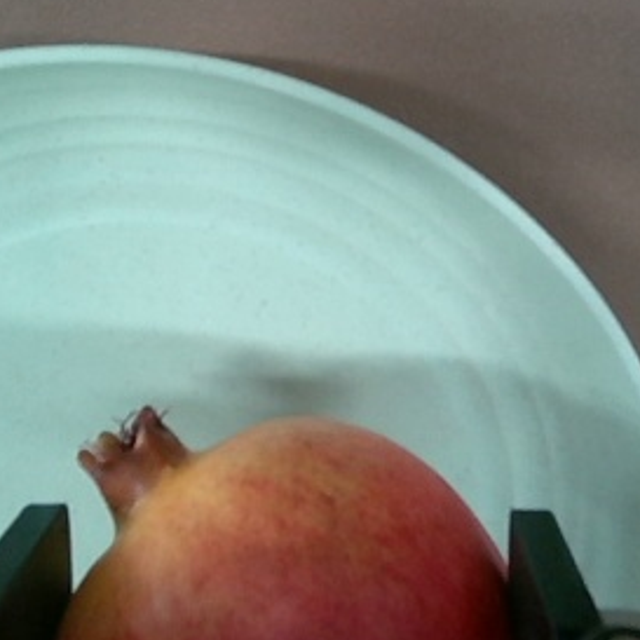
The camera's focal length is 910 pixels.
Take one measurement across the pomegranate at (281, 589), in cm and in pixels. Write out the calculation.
Real span ≈ 6.3 cm
Edge pixels: (78, 589), (502, 589)
Apparent span = 502 - 78 = 424 px
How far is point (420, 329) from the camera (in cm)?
18.9
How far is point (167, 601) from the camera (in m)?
0.122
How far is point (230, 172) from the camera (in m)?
0.178
